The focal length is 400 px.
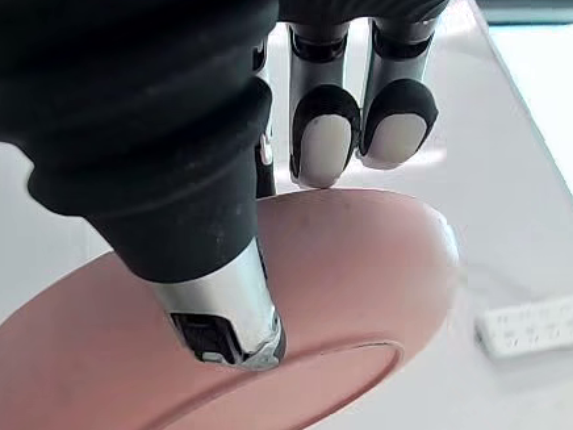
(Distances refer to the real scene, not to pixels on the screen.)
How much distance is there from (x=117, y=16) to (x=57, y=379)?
91 mm

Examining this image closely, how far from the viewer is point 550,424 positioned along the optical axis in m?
0.54

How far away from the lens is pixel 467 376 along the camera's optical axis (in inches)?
21.29

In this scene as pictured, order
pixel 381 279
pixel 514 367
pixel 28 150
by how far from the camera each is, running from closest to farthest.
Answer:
pixel 28 150, pixel 381 279, pixel 514 367

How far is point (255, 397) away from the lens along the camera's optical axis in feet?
0.70

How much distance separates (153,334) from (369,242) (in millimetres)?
69

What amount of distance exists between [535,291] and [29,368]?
70.4 cm

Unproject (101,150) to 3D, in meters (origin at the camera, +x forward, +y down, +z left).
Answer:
(0.044, -0.007, 0.020)

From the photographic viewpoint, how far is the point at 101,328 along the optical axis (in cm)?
8.9

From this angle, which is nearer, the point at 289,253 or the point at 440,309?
the point at 289,253

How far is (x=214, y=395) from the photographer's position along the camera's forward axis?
0.320 feet

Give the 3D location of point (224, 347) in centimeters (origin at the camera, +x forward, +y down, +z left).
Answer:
(6.9, 2.4, 1.1)

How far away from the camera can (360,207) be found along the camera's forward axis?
4.89 inches

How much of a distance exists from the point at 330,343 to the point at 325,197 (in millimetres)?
44

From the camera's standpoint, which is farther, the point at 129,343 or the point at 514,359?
the point at 514,359

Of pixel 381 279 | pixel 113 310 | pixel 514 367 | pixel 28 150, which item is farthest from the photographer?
pixel 514 367

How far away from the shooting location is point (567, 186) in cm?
74.2

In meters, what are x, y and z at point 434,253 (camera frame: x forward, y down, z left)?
(0.147, 0.014, -0.054)

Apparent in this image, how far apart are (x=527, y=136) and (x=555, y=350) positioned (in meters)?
0.39

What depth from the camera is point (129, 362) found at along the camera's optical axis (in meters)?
0.09

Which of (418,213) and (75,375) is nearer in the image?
(75,375)

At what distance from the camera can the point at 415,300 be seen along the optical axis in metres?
0.15

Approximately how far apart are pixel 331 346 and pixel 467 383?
0.51 m
